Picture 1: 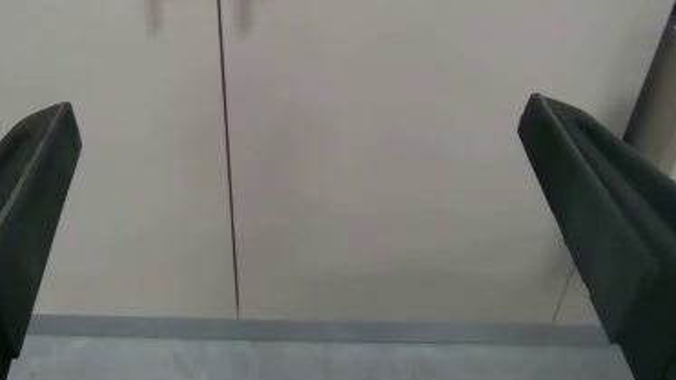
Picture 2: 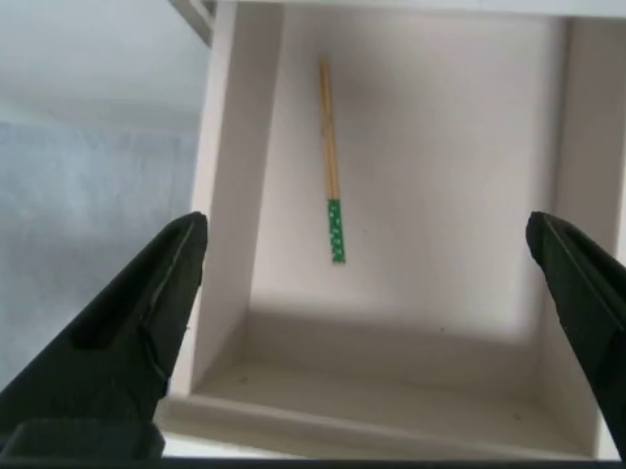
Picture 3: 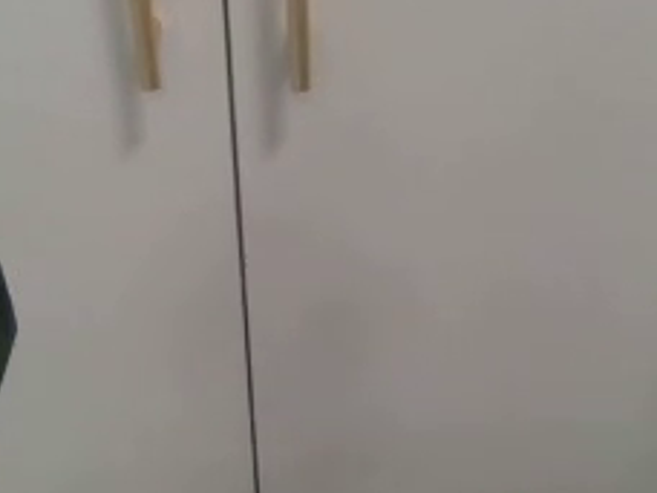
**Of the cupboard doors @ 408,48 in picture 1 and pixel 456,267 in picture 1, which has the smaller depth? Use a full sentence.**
Comparing the cupboard doors @ 408,48 in picture 1 with pixel 456,267 in picture 1, the nearer to the camera is the cupboard doors @ 408,48 in picture 1.

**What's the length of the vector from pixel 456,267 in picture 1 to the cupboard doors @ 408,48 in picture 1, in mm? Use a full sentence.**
Pixel 456,267 in picture 1 and the cupboard doors @ 408,48 in picture 1 sit about 283mm from each other.

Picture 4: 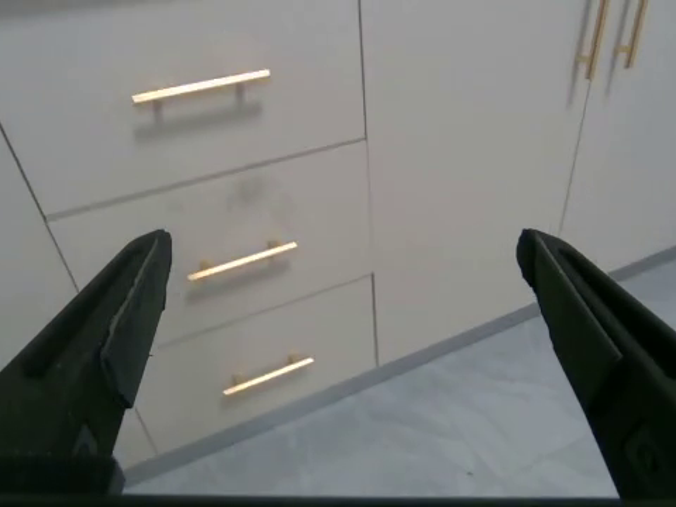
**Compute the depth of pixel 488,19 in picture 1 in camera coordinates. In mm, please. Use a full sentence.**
In camera coordinates, pixel 488,19 in picture 1 has a depth of 517mm.

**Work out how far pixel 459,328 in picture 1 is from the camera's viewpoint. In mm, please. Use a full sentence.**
The picture puts pixel 459,328 in picture 1 at a depth of 810mm.

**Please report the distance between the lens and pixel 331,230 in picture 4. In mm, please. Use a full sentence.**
Looking through the camera, pixel 331,230 in picture 4 is about 672mm away.

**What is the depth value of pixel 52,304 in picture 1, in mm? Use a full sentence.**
The distance from the camera to pixel 52,304 in picture 1 is 697mm.

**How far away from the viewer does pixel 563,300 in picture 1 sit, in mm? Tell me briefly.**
The camera is separated from pixel 563,300 in picture 1 by 749mm.

